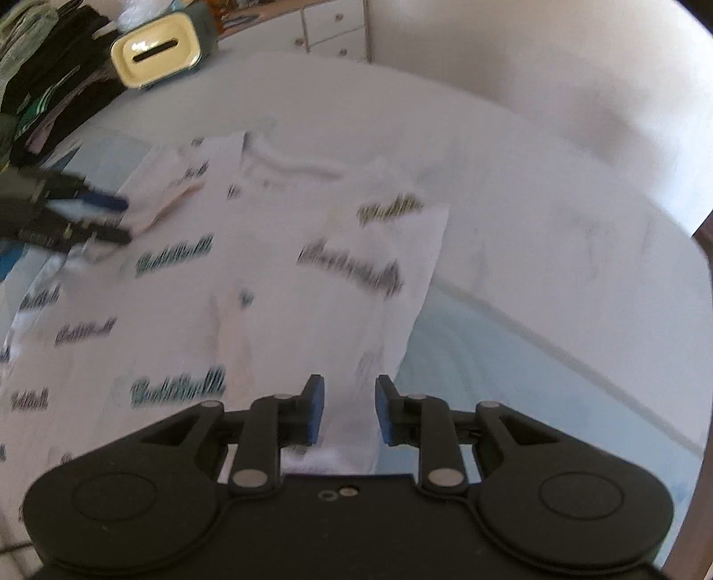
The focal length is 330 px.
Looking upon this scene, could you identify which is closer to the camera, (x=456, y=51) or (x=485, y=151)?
(x=485, y=151)

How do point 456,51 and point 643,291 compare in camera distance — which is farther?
point 456,51

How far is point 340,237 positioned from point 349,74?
11.45 inches

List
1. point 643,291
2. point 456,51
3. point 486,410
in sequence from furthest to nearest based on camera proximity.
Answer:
point 456,51 → point 643,291 → point 486,410

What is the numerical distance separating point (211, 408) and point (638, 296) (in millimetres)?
271

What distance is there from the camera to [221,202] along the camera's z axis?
0.822ft

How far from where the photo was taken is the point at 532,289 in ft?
0.633

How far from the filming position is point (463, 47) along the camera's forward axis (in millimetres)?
744

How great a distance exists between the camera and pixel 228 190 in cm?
25.6

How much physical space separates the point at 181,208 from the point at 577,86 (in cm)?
102.4

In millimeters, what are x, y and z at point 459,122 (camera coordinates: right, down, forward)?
(100, -190, 286)

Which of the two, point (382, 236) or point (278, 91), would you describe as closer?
point (382, 236)

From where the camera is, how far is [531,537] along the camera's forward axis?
0.128 feet

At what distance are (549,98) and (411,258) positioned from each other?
0.955 metres

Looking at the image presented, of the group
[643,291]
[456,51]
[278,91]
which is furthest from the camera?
[456,51]

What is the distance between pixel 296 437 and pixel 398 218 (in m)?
0.175

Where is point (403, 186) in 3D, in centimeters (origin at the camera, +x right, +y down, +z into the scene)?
(3.3, -9.7, 24.5)

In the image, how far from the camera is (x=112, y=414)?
176 millimetres

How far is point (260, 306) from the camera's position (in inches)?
8.07

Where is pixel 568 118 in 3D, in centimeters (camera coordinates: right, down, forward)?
(62.5, -57.5, 73.0)

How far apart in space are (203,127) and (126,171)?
0.107 metres

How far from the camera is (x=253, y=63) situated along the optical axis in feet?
1.331

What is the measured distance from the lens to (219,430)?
3.14 inches
